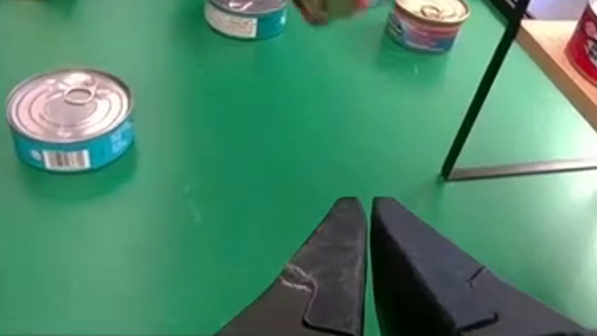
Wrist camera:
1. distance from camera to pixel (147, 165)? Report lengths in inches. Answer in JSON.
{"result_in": 16.1}
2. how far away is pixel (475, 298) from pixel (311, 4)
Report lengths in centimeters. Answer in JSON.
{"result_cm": 14.4}
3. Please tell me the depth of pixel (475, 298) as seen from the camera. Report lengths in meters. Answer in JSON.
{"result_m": 0.066}
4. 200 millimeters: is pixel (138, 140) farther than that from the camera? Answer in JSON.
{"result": true}
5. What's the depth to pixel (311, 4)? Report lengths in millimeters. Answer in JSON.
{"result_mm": 189}
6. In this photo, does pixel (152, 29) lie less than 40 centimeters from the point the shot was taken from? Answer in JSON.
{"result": false}
